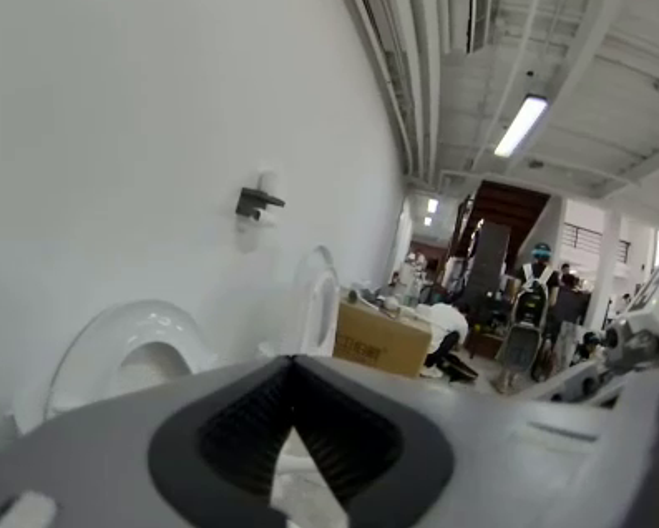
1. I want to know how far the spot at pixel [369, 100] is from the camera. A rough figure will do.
Approximately 1.8 m.
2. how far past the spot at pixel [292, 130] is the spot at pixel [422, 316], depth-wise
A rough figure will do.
The spot at pixel [422, 316] is farther by 0.7 m.
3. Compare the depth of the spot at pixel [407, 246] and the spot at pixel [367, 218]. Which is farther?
The spot at pixel [407, 246] lies farther out.
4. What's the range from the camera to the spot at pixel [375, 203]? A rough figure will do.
It's roughly 2.7 m from the lens.
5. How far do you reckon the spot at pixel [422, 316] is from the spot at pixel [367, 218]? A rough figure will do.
1.2 m or so.
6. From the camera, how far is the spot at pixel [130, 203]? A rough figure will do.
0.5 m.
